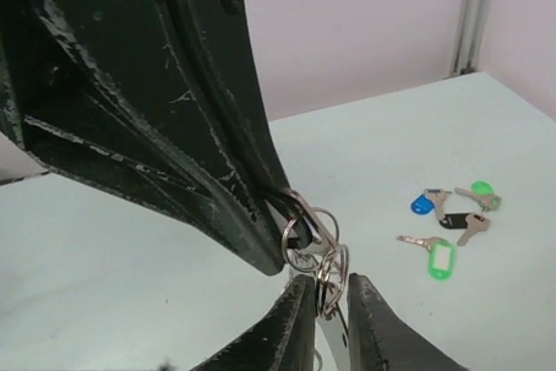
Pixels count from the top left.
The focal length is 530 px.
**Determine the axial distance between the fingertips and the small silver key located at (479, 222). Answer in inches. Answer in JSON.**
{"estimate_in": 11.0}

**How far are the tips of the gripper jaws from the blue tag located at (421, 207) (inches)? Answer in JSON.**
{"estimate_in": 17.6}

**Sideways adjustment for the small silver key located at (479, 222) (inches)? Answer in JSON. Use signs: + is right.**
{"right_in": 6.2}

